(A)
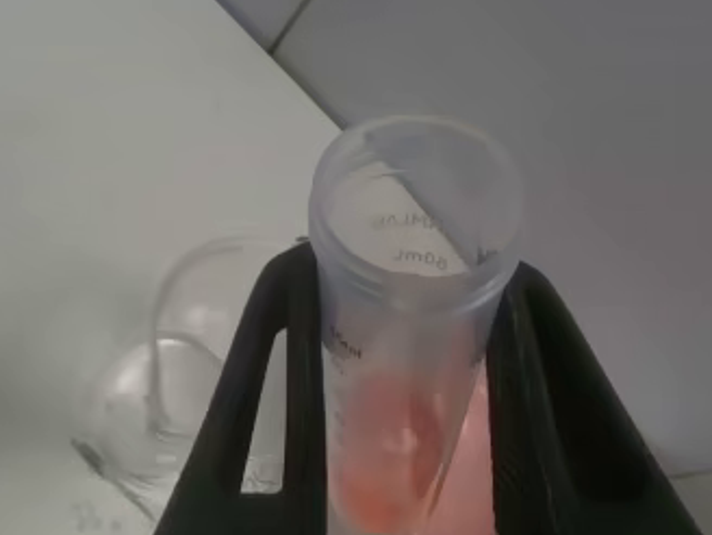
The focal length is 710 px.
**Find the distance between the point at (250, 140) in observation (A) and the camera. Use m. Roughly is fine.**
~0.41 meters

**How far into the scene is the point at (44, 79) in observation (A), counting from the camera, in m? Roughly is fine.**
~0.35 meters

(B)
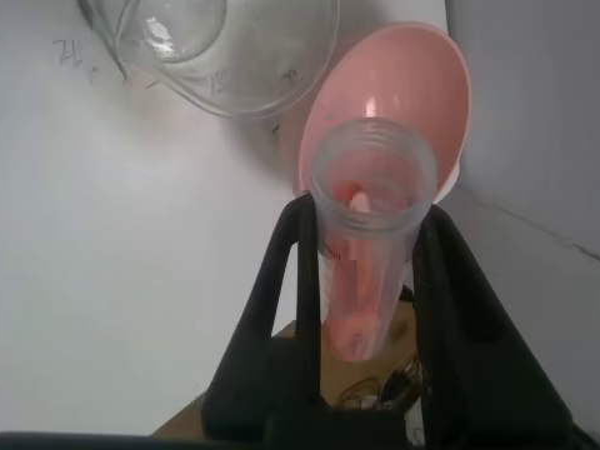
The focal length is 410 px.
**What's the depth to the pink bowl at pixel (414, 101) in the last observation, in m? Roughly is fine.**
~0.31 meters

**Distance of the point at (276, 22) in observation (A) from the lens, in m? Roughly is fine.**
~0.43 meters

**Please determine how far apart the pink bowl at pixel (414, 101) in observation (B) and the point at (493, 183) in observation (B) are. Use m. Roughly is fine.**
~0.17 meters

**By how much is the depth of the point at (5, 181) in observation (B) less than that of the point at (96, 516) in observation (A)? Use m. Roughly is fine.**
0.06 meters

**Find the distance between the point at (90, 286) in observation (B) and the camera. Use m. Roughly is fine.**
~0.28 meters

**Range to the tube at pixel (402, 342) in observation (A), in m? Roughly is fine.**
~0.12 meters

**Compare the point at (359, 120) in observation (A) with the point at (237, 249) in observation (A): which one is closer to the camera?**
The point at (237, 249) in observation (A)

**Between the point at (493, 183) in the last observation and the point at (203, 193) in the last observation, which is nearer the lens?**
The point at (203, 193) in the last observation

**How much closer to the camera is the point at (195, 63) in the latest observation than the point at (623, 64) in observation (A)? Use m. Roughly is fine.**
0.09 meters

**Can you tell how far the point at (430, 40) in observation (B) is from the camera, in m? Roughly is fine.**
~0.25 meters

